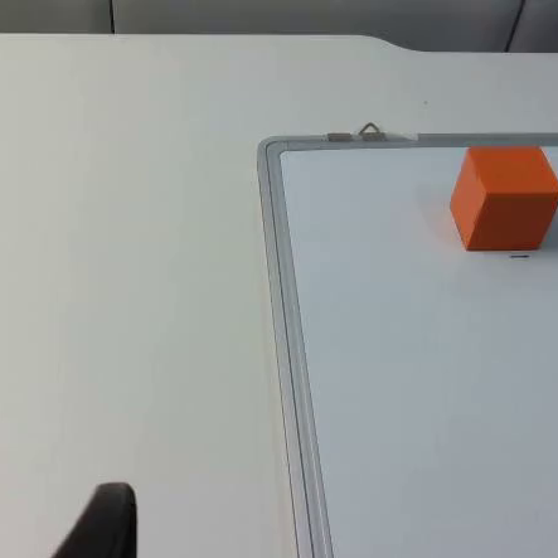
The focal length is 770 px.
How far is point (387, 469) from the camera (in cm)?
42.4
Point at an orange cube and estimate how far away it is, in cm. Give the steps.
Position in the image: (505, 198)
Edge pixels: (506, 146), (506, 251)
Span in the image = 251 - 146 = 105 px
Real span: about 7.0 cm
Distance = focal length * real span / span in the image = 770 * 7.0 / 105 = 51.3 cm
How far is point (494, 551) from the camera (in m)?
0.392
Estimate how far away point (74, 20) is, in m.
0.802
